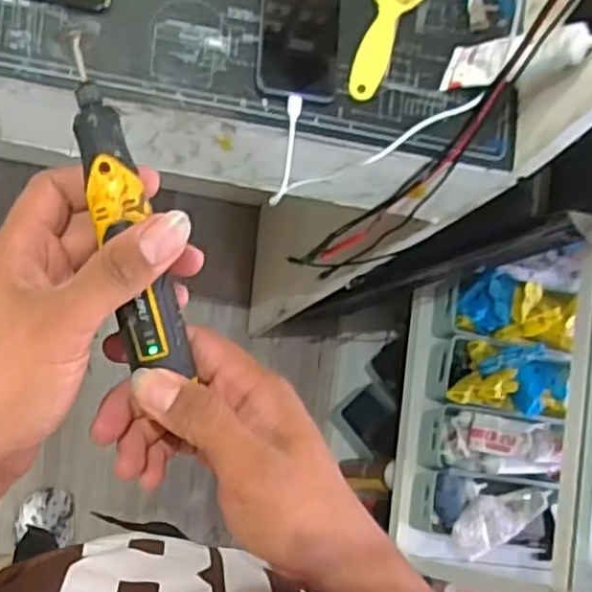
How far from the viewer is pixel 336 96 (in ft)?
2.325

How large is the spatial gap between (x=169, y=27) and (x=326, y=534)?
1.671ft

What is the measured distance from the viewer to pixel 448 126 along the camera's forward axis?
0.708 meters

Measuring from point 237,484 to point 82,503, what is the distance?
1.080 m

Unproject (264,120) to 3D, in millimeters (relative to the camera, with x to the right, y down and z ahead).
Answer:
(-37, -149, 686)

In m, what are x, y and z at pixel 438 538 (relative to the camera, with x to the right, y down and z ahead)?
(0.229, 0.407, 1.171)

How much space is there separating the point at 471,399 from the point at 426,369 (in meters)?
0.092

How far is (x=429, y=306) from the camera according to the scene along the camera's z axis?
123.5 cm

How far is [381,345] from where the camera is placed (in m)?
1.455

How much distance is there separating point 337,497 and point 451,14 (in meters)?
0.578

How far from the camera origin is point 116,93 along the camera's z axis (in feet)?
2.108

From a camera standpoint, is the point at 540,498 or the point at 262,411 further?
the point at 540,498

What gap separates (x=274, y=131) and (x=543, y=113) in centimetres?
23.8

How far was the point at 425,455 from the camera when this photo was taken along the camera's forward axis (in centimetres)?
117.4

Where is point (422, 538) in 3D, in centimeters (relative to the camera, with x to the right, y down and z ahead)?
(20.6, 41.0, 117.5)

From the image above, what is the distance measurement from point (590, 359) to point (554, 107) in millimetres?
371

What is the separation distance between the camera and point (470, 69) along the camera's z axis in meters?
0.732

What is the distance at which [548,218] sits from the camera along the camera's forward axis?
955 mm

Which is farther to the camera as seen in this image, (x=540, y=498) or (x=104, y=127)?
(x=540, y=498)

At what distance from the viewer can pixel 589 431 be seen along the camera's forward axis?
943 millimetres
